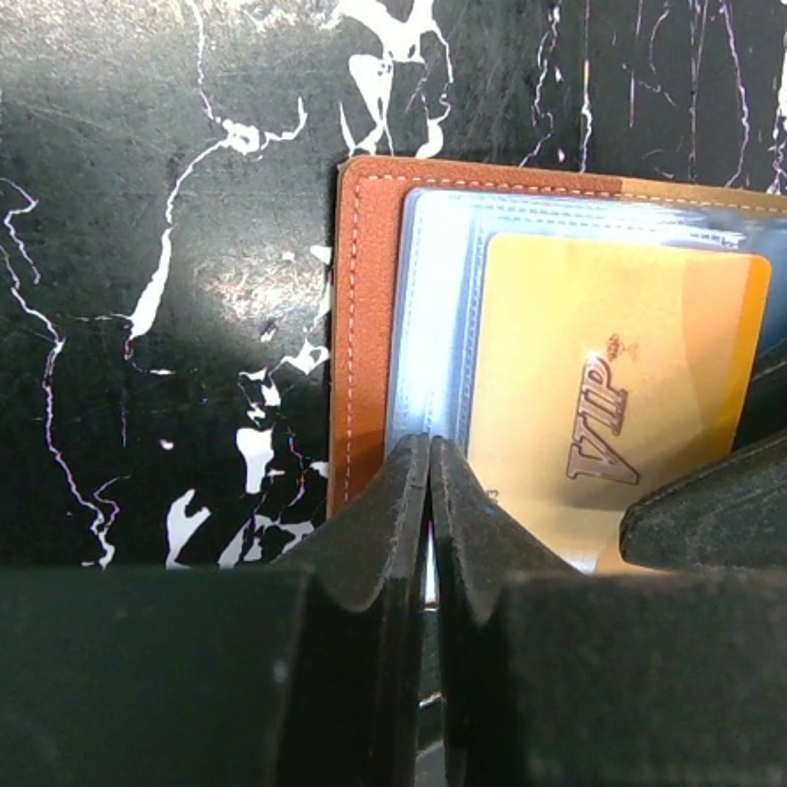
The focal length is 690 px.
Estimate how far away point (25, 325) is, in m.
0.110
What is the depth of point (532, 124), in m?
0.151
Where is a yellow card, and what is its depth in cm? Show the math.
Pixel: (614, 355)
Edge pixels: (473, 392), (736, 418)
Apparent size = sqrt((736 - 473)**2 + (418 - 392)**2) = 264 px
Physical size ~ 5.4 cm
Distance from the camera = focal length * physical size / apparent size = 690 * 5.4 / 264 = 14.1 cm
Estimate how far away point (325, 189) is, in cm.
13.0
